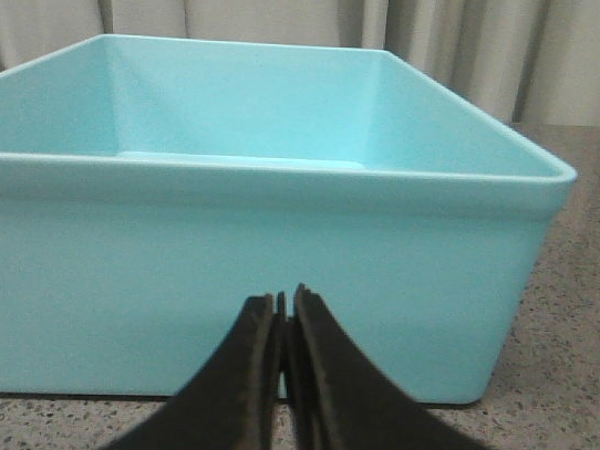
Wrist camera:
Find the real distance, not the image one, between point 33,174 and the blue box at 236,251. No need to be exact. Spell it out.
Seven centimetres
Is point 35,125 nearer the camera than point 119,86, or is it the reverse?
Point 35,125
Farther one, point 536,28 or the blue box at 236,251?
Point 536,28
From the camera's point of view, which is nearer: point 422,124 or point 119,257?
Point 119,257
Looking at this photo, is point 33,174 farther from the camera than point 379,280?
Nope
